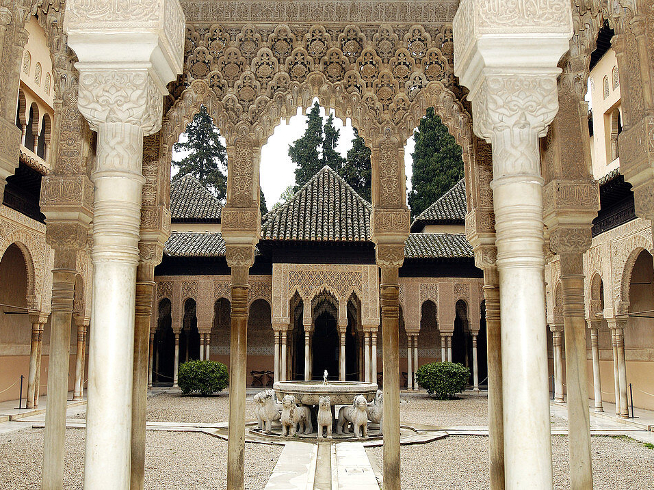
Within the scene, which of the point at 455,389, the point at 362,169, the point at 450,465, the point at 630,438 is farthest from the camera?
the point at 362,169

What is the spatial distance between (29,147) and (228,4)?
11.1m

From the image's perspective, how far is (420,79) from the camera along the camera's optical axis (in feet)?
21.5

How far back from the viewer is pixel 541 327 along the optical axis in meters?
3.58

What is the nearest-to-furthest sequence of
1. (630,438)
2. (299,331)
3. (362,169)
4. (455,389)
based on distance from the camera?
(630,438)
(455,389)
(299,331)
(362,169)

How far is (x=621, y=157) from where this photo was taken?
15.6 ft

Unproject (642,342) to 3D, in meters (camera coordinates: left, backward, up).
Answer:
(-9.05, -16.84, -2.81)

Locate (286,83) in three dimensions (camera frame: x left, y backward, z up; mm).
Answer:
(466, -6638, 1844)

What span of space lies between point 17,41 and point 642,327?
1732 cm

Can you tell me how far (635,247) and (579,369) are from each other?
1014 cm

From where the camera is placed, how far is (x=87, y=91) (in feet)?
12.5

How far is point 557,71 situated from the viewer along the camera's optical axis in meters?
3.83

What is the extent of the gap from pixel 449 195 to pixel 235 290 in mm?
21746

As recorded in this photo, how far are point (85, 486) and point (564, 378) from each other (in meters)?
23.0

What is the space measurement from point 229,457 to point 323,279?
46.3ft

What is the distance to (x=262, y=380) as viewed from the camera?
24.3 metres

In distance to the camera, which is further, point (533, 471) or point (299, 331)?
point (299, 331)

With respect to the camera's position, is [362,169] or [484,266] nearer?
[484,266]

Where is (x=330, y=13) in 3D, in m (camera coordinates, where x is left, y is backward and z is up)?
(-0.03, -6.57, 2.62)

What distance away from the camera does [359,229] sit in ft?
66.3

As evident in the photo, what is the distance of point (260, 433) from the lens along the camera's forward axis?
12.0 m

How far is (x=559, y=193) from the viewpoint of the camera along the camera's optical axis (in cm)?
570

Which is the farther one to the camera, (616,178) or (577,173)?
(616,178)
